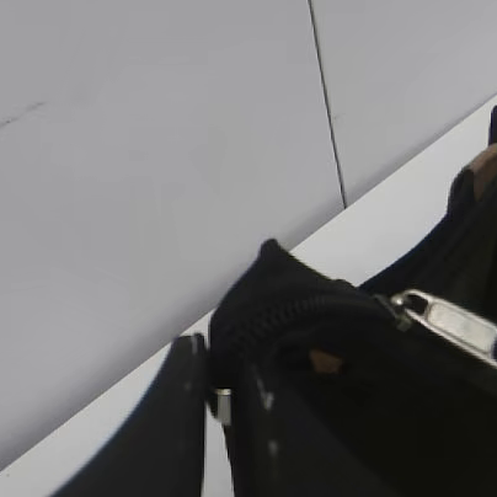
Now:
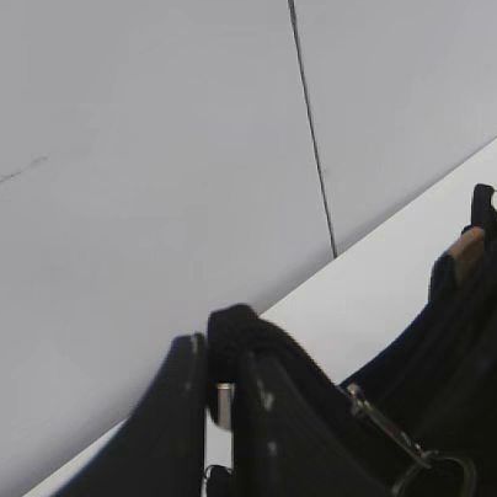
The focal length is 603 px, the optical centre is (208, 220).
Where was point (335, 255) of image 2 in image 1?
[345, 206]
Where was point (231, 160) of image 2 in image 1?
[237, 106]
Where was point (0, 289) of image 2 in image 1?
[0, 240]
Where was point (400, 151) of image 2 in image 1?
[413, 97]
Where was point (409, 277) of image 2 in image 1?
[421, 226]
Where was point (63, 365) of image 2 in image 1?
[68, 318]
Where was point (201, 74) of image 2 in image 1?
[204, 13]
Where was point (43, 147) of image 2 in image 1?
[39, 90]
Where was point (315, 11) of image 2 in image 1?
out of view
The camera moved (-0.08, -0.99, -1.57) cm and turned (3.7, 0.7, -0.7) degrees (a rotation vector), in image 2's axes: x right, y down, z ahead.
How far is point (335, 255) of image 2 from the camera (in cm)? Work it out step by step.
Match in image 1: (345, 206)
Lens distortion: small
Without the rotation = (345, 206) rotated by (-3.7, -0.7, 0.7) degrees = (337, 247)
Parallax in y = 247 − 255 = -8 px, too small to triangulate
Estimated depth ≈ 63.1 cm
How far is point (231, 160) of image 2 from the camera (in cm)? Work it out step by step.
Match in image 1: (237, 106)
Lens distortion: small
Without the rotation = (237, 106) rotated by (-3.7, -0.7, 0.7) degrees = (231, 146)
Parallax in y = 146 − 160 = -14 px
Pixels from centre = 146 − 220 = -74 px
Depth = (focal length × move down − pixels from centre × move ahead) / parallax = (603 × (-0.99) − (-74) × (-1.57)) / (-14) = (-596.97 − 116.18) / (-14) = -713.15 / (-14) = 50.9 cm
